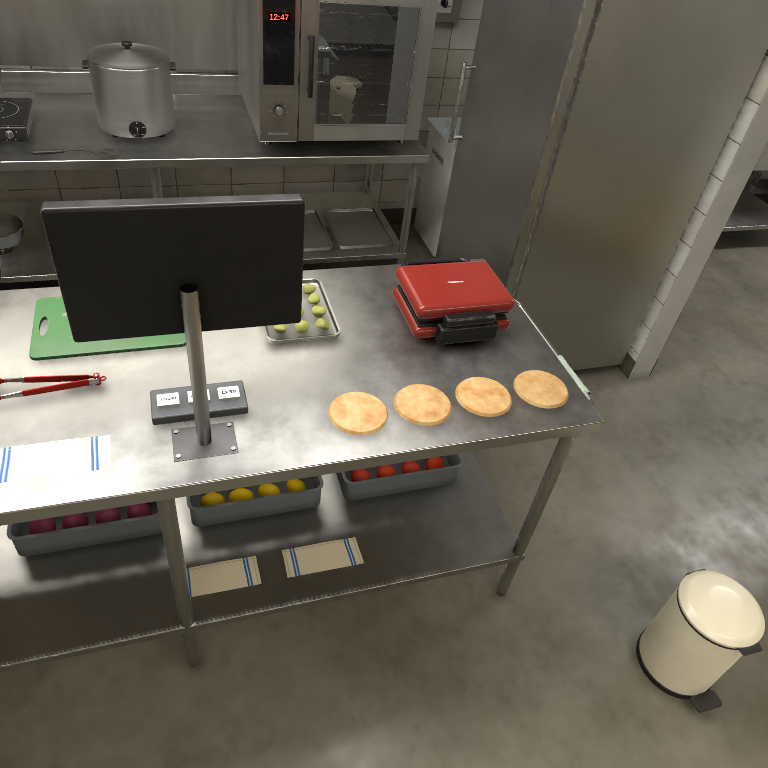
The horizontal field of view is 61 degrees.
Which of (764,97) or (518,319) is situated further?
(764,97)

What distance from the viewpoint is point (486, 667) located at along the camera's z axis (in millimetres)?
2109

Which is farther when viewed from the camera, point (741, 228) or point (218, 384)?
point (741, 228)

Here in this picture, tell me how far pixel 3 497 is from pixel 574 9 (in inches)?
83.56

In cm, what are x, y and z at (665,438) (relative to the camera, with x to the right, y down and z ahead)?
(129.1, 25.0, 300.7)

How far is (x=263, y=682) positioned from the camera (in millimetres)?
1997

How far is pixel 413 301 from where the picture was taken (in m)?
1.82

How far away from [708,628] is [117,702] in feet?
5.66

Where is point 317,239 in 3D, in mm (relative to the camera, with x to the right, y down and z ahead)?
(-354, -768, 3486)

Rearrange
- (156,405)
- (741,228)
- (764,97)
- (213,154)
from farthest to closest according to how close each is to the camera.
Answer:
1. (741,228)
2. (213,154)
3. (764,97)
4. (156,405)

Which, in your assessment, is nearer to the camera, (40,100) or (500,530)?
(500,530)

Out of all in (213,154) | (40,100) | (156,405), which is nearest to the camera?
(156,405)

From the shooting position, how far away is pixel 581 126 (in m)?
2.33

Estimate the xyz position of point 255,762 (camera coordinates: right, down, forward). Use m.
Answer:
(-0.359, 1.058, 1.832)

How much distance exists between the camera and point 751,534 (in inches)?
104.02

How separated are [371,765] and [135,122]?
2.61 m

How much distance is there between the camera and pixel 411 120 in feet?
9.98

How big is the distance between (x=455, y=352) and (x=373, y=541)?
2.292 feet

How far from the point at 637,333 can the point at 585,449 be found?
2.315 ft

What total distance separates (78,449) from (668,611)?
175.1 cm

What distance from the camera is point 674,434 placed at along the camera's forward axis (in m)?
3.03

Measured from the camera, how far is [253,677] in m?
2.00

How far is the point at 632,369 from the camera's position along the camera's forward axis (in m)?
3.26
